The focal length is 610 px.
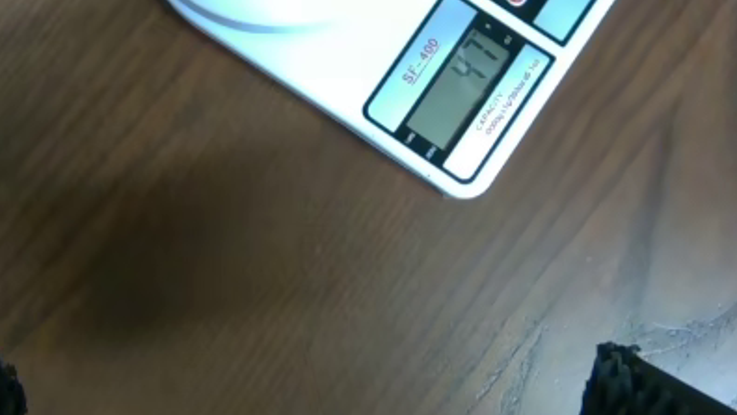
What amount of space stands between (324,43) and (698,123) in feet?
0.534

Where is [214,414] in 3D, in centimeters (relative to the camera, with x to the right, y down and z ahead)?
(-6.7, 9.0, 26.1)

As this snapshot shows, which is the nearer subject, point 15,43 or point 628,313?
point 628,313

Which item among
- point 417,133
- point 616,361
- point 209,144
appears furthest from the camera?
point 209,144

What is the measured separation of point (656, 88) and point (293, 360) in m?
0.196

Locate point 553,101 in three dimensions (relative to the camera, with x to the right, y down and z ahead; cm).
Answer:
(8.1, -4.7, 27.3)

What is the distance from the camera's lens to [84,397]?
264mm

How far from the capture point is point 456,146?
25.7cm

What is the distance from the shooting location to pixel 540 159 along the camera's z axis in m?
0.270

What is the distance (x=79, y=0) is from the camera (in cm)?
29.0

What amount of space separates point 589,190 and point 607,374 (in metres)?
0.179

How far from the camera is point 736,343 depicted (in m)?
0.258

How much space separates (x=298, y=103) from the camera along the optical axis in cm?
27.8

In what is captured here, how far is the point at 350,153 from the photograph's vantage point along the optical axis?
10.79 inches

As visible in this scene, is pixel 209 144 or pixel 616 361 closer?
pixel 616 361

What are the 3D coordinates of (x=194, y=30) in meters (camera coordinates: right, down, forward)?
(-0.085, -0.086, 0.285)

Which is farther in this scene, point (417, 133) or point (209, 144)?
point (209, 144)

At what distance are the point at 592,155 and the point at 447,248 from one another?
0.243 ft

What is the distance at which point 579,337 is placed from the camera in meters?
0.260

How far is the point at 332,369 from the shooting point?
26.2 cm

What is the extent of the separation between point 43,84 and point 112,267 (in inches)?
3.94

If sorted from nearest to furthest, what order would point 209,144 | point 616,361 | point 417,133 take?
point 616,361, point 417,133, point 209,144

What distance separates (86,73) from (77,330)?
0.124m
